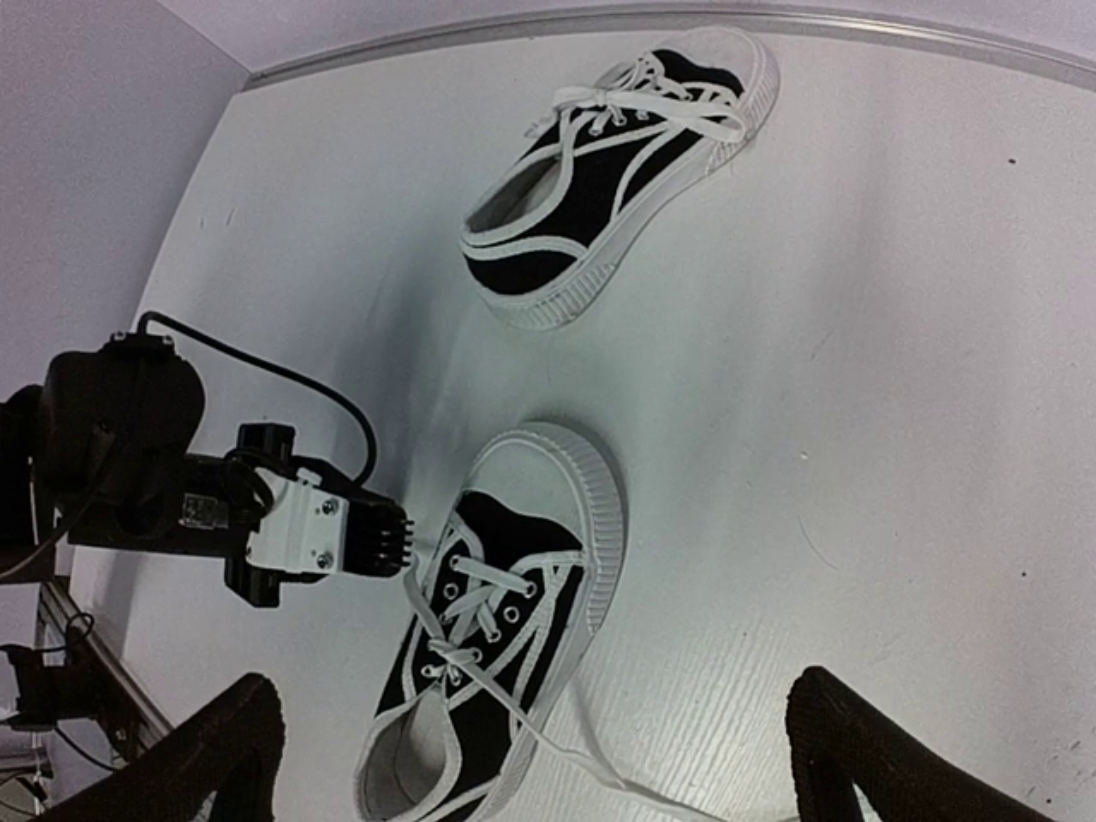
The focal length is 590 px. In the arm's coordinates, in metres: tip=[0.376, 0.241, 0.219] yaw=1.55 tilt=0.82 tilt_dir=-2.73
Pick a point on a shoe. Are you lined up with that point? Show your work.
Shoe: at (629, 137)
Going straight down, the gripper lands at: (712, 610)
Gap right in the image ≈ -0.013 m
Gap up in the image ≈ 0.247 m
Image right, in the arm's axes = (cos(yaw), sin(yaw)) = (cos(1.55), sin(1.55)) = (0.021, 1.000)
Image up, in the arm's axes = (-sin(yaw), cos(yaw)) = (-1.000, 0.021)
Move = gap right × image right + gap up × image up = -0.013 × (0.021, 1.000) + 0.247 × (-1.000, 0.021) = (-0.247, -0.008) m
Target = tip + move = (0.376, 0.241) + (-0.247, -0.008) = (0.129, 0.233) m
Length of the move = √((-0.247)² + (-0.008)²) = 0.247 m
Lined up (within 0.02 m)? 0.247 ≥ 0.02, so no
